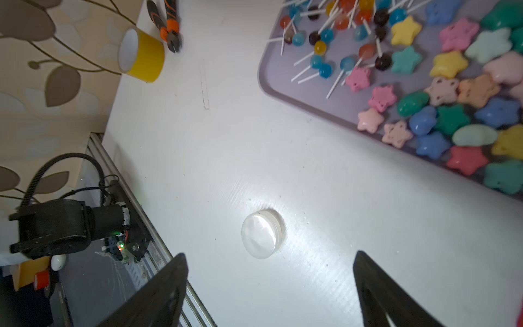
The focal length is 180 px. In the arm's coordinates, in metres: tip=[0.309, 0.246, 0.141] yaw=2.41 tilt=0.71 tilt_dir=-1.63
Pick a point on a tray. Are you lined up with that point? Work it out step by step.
Tray: pixel (340, 108)
Spot straight below the gripper: (321, 216)
Gap right in the image ~ 0.024 m
Gap up in the image ~ 0.111 m
Image right, in the arm's axes = (cos(yaw), sin(yaw)) = (cos(2.41), sin(2.41)) = (-0.744, 0.668)
Image up, in the arm's axes = (-sin(yaw), cos(yaw)) = (-0.668, -0.744)
Move = gap right * image right + gap up * image up = 0.024 * (-0.744, 0.668) + 0.111 * (-0.668, -0.744) = (-0.092, -0.067) m
New position = tip + move = (0.309, 0.246) + (-0.092, -0.067) = (0.217, 0.179) m
Length of the move = sqrt((-0.092)**2 + (-0.067)**2) = 0.114 m
Lined up (within 0.02 m)? 0.114 >= 0.02, so no
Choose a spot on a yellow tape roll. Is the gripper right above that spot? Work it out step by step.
Yellow tape roll: pixel (140, 52)
Spot straight below the gripper: (321, 216)
Gap right in the image ~ -0.332 m
Gap up in the image ~ 0.262 m
Image right, in the arm's axes = (cos(yaw), sin(yaw)) = (cos(2.41), sin(2.41)) = (-0.744, 0.668)
Image up, in the arm's axes = (-sin(yaw), cos(yaw)) = (-0.668, -0.744)
Move = gap right * image right + gap up * image up = -0.332 * (-0.744, 0.668) + 0.262 * (-0.668, -0.744) = (0.072, -0.417) m
New position = tip + move = (0.309, 0.246) + (0.072, -0.417) = (0.381, -0.171) m
Length of the move = sqrt(0.072**2 + (-0.417)**2) = 0.423 m
Lined up (within 0.02 m)? 0.423 >= 0.02, so no
